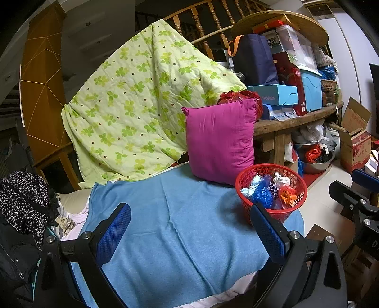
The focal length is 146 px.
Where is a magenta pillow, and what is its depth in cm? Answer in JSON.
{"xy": [219, 140], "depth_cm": 56.3}
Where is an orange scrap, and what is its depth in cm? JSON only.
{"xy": [286, 193], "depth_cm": 34.5}
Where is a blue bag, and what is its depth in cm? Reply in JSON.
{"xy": [261, 195], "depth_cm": 35.2}
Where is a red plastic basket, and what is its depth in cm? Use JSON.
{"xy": [247, 176], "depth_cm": 48.9}
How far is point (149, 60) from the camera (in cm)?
101.4
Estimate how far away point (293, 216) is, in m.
0.405
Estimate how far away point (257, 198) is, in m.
0.350
